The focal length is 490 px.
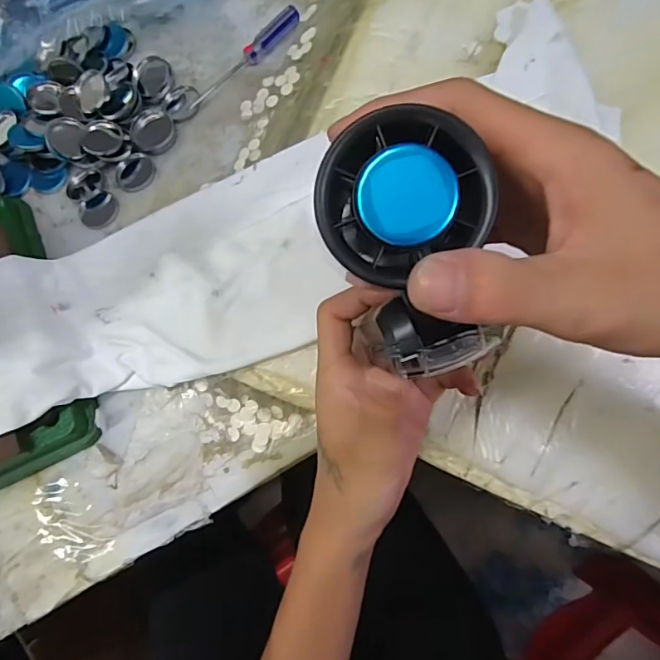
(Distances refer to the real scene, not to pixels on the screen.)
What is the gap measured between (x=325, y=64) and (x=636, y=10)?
209 mm

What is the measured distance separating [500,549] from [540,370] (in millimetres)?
772

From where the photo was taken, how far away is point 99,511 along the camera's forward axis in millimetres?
319

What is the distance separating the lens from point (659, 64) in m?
0.349

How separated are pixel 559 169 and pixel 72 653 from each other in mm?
787

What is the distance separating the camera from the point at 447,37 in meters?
0.350

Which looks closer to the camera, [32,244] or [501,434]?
[501,434]

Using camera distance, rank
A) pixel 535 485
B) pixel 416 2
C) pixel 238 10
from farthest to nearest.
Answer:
pixel 238 10
pixel 416 2
pixel 535 485

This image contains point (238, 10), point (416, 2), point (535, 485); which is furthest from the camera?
point (238, 10)

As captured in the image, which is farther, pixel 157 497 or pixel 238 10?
pixel 238 10

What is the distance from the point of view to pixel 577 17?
0.348 metres

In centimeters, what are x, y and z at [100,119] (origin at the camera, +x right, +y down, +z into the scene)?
(-17.9, -16.3, 36.5)

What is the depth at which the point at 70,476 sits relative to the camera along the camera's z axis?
32.4cm

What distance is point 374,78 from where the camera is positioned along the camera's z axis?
1.137ft

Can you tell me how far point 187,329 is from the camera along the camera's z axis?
0.311 meters

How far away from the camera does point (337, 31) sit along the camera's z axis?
0.360 metres

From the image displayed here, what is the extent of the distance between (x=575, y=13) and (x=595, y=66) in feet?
0.125

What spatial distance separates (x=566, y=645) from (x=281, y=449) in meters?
0.745

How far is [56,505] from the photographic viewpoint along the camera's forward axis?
1.049ft

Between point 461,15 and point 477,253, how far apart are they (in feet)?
0.932

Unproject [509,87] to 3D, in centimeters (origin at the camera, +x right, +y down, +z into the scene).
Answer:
(11.5, -15.9, 33.8)

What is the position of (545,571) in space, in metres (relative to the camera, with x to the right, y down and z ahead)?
(0.397, 0.455, 0.954)

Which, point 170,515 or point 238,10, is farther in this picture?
point 238,10
